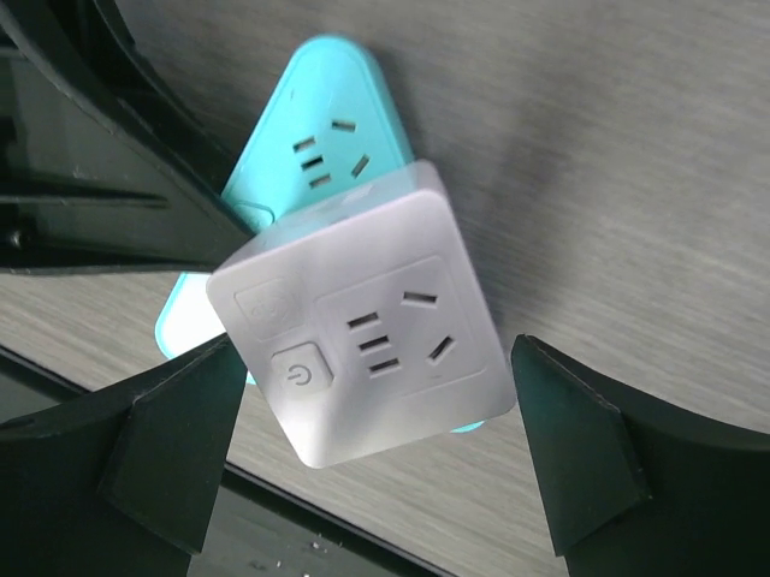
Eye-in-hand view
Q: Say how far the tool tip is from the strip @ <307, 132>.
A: roughly 71 mm
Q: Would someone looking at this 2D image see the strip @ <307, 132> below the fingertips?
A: no
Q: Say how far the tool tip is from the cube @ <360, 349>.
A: roughly 31 mm
